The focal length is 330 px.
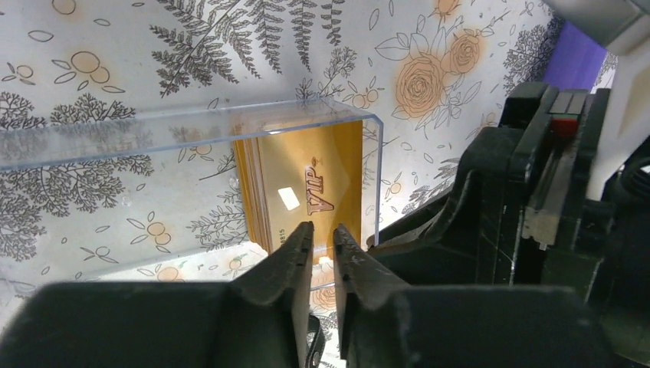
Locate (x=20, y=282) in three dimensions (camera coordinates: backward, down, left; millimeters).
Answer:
(-182, 53, 171)

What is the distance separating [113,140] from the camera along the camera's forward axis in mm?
171

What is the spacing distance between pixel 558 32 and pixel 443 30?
11.3cm

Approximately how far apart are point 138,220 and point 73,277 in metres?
0.051

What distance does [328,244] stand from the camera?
0.194 meters

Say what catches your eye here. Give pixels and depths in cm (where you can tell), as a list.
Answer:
- credit cards [306,184]: 17.3 cm
- clear plastic box [192,126]

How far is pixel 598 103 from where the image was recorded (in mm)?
96

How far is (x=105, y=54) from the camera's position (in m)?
0.157

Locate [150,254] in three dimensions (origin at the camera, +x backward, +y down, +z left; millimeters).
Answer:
(-204, 42, 110)

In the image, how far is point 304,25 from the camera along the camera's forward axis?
0.611 feet

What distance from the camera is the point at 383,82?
21.8cm

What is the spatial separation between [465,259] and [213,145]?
147 mm

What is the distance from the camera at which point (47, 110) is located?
157mm

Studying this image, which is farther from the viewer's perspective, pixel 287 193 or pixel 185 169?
pixel 185 169

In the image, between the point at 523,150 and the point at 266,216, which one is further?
the point at 266,216

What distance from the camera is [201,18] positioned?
166 mm

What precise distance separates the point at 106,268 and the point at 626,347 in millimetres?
241

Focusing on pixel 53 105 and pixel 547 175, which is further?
pixel 53 105
